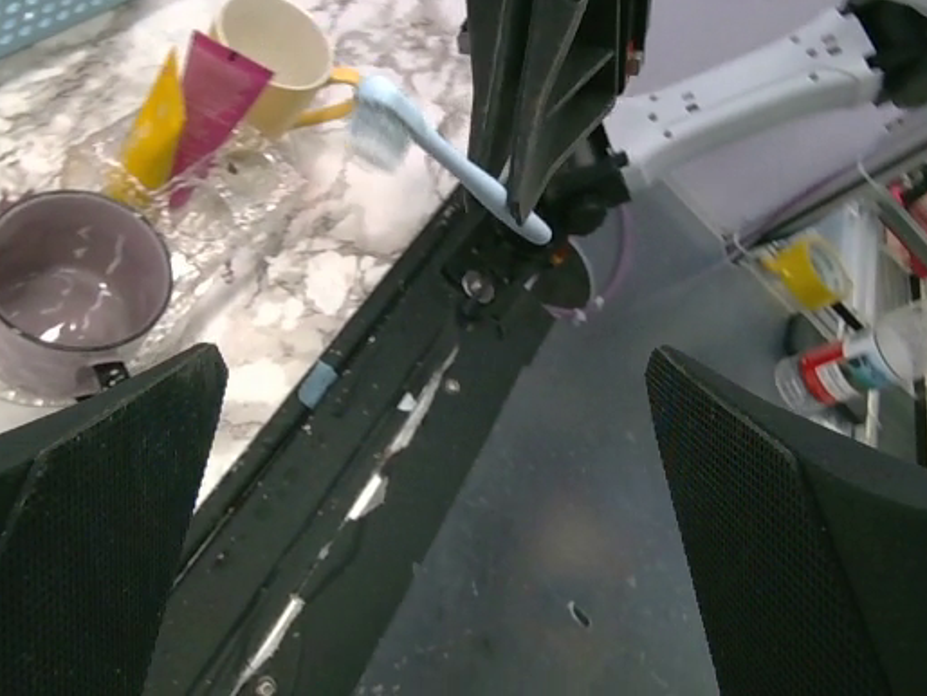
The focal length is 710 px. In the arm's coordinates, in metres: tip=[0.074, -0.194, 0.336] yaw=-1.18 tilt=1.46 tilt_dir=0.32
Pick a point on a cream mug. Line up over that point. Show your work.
Cream mug: pixel (284, 51)
Spot straight below the gripper: (127, 574)
Error right in the image ≈ 0.011 m
Error up in the image ≈ 0.344 m
Image right, in the arm's axes = (cos(yaw), sin(yaw)) = (cos(-1.18), sin(-1.18)) = (0.381, -0.925)
Image up, in the arm's axes = (-sin(yaw), cos(yaw)) = (0.925, 0.381)
Move = error right × image right + error up × image up = 0.011 × (0.381, -0.925) + 0.344 × (0.925, 0.381) = (0.322, 0.121) m
New position = tip + move = (0.074, -0.194) + (0.322, 0.121) = (0.396, -0.073) m
Distance to move = √(0.322² + 0.121²) = 0.344 m
Lined up already (within 0.02 m)? 0.344 ≥ 0.02, so no
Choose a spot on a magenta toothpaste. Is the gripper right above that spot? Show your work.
Magenta toothpaste: pixel (220, 100)
Spot straight below the gripper: (127, 574)
Error right in the image ≈ -0.029 m, after correcting for the viewing angle (in raw pixels, the point is right of the landing spot)
Error up in the image ≈ 0.231 m
Image right, in the arm's axes = (cos(yaw), sin(yaw)) = (cos(-1.18), sin(-1.18)) = (0.381, -0.925)
Image up, in the arm's axes = (-sin(yaw), cos(yaw)) = (0.925, 0.381)
Move = error right × image right + error up × image up = -0.029 × (0.381, -0.925) + 0.231 × (0.925, 0.381) = (0.203, 0.115) m
New position = tip + move = (0.074, -0.194) + (0.203, 0.115) = (0.277, -0.079) m
Distance to move = √(0.203² + 0.115²) = 0.233 m
Lined up (within 0.02 m)? 0.233 ≥ 0.02, so no
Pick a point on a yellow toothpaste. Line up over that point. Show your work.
Yellow toothpaste: pixel (159, 125)
Spot straight below the gripper: (127, 574)
Error right in the image ≈ -0.055 m, after correcting for the viewing angle (in raw pixels, the point is right of the landing spot)
Error up in the image ≈ 0.195 m
Image right, in the arm's axes = (cos(yaw), sin(yaw)) = (cos(-1.18), sin(-1.18)) = (0.381, -0.925)
Image up, in the arm's axes = (-sin(yaw), cos(yaw)) = (0.925, 0.381)
Move = error right × image right + error up × image up = -0.055 × (0.381, -0.925) + 0.195 × (0.925, 0.381) = (0.159, 0.125) m
New position = tip + move = (0.074, -0.194) + (0.159, 0.125) = (0.233, -0.069) m
Distance to move = √(0.159² + 0.125²) = 0.202 m
Lined up already (within 0.02 m)? 0.202 ≥ 0.02, so no
